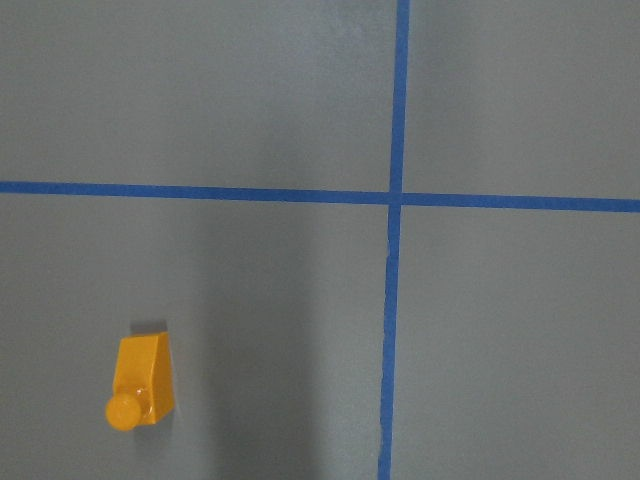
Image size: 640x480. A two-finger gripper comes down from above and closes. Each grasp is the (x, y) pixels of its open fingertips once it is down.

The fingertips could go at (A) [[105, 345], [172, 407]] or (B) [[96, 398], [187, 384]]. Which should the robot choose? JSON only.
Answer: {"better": "B", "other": "slips"}

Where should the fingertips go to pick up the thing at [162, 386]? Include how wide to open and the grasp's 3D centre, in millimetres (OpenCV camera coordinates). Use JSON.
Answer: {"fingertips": [[107, 381], [172, 375]], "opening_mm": 52, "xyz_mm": [-140, 108, 356]}

